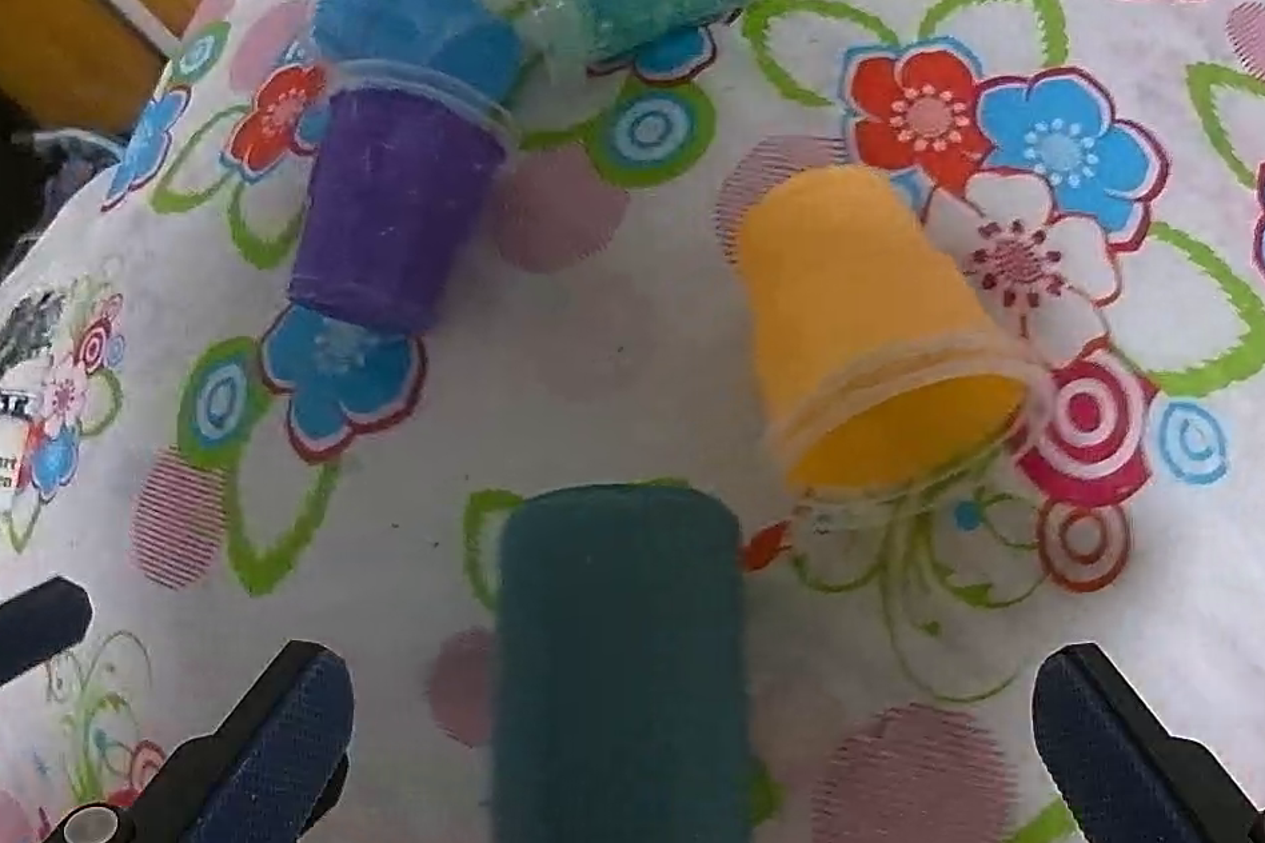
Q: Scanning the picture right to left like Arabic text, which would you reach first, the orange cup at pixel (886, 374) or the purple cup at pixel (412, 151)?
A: The orange cup
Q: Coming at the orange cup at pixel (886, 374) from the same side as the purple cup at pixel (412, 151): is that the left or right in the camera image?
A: Left
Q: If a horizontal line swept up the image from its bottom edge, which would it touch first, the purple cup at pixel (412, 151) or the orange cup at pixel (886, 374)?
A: The orange cup
